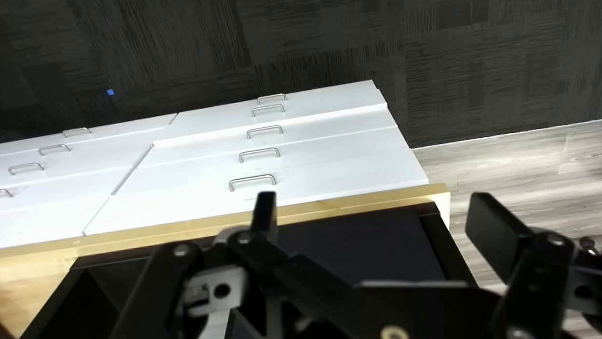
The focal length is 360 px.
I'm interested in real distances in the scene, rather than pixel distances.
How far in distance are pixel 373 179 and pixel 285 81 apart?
89.7 cm

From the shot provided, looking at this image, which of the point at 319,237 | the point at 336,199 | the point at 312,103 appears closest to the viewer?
the point at 319,237

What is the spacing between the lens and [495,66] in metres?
1.53

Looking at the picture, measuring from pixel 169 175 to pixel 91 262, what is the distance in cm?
30.4

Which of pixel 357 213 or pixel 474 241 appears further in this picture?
pixel 357 213

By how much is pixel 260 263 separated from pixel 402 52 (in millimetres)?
1551

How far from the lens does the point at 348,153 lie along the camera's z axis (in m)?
0.92

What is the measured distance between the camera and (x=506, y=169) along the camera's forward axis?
1.78 metres

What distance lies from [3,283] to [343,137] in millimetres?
898

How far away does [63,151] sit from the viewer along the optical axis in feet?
4.33

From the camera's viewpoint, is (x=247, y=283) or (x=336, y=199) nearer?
(x=247, y=283)

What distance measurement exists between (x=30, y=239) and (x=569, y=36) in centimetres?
198.8

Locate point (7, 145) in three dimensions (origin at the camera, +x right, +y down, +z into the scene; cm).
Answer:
(-124.2, -10.2, 152.5)

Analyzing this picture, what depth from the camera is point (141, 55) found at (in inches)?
59.09

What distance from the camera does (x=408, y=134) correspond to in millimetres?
1686

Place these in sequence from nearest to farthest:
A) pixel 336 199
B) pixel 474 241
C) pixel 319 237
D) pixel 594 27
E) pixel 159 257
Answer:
1. pixel 159 257
2. pixel 474 241
3. pixel 319 237
4. pixel 336 199
5. pixel 594 27

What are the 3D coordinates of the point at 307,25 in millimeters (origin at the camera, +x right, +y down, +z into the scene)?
(28, -583, 1440)

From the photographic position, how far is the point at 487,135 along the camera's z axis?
169.0 centimetres

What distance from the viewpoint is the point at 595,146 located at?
1722mm

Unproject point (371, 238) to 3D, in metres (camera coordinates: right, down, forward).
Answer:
(0.129, 0.126, 0.643)

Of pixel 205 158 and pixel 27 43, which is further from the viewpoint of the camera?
pixel 27 43

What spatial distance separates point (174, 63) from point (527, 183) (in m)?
1.81

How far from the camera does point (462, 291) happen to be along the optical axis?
95 millimetres
